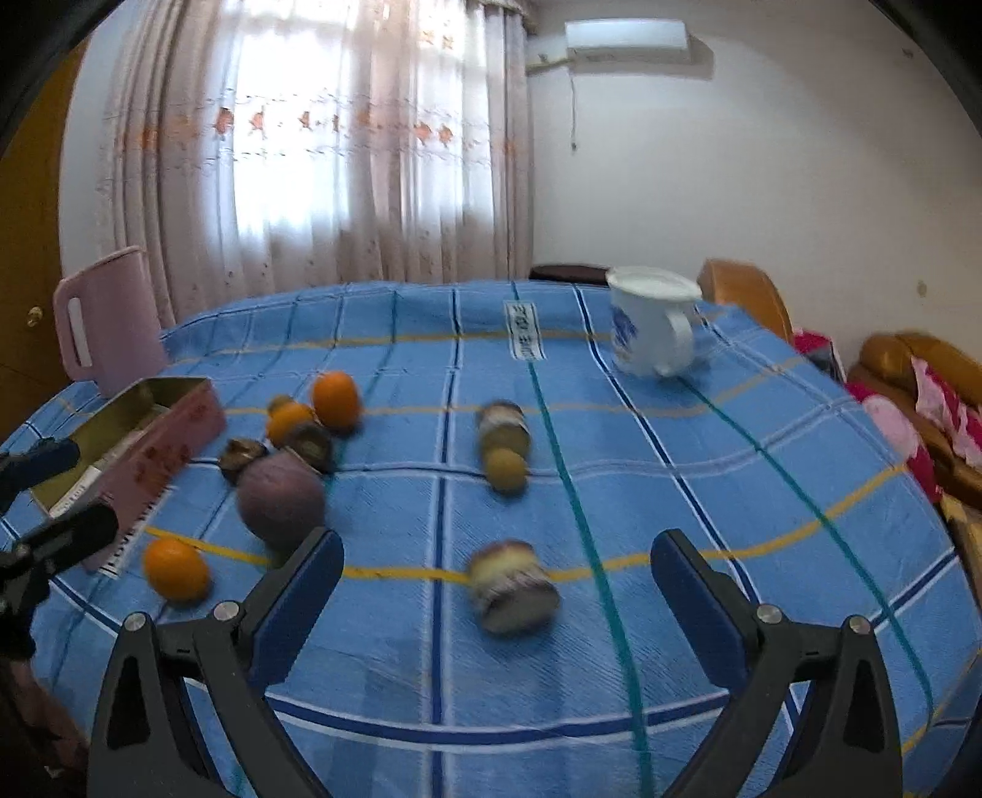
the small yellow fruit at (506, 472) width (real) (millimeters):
25
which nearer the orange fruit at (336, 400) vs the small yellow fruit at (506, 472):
small yellow fruit
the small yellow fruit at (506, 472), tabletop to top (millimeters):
16
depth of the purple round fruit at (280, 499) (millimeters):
156
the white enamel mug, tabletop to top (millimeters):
92
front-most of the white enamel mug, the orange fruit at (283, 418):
orange fruit
